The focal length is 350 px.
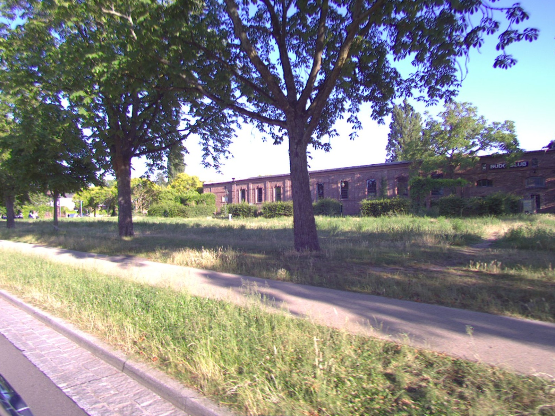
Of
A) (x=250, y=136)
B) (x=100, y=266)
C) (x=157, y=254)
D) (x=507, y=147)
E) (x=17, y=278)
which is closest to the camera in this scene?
(x=17, y=278)

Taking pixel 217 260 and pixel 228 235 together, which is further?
pixel 228 235

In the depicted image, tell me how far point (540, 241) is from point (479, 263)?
3.38 m

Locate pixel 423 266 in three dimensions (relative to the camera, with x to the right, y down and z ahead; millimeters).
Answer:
(3010, 1171, 7233)

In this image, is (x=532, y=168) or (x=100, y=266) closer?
(x=100, y=266)

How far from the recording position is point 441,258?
8.21 metres

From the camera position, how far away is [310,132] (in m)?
8.67

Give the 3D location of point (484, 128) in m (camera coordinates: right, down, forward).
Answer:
(22.43, -8.37, 38.19)

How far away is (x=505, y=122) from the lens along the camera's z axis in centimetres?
3641

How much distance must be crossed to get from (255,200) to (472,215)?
1570 inches

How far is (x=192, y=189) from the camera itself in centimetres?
6804

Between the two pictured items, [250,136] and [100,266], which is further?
[250,136]

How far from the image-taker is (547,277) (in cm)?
584

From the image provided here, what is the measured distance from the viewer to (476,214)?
90.6ft

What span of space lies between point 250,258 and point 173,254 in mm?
3003

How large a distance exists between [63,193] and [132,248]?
10.7 m

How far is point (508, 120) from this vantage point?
3632 centimetres

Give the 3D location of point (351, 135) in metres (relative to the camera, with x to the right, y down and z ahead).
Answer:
(2.35, -2.26, 11.13)

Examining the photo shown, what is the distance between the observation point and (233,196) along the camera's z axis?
65.8 metres

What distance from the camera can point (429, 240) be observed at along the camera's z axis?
10721mm

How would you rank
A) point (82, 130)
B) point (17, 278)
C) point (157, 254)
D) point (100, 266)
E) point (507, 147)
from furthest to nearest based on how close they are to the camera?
point (507, 147), point (82, 130), point (157, 254), point (100, 266), point (17, 278)

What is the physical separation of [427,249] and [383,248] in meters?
1.13

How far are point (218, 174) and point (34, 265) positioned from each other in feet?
32.1
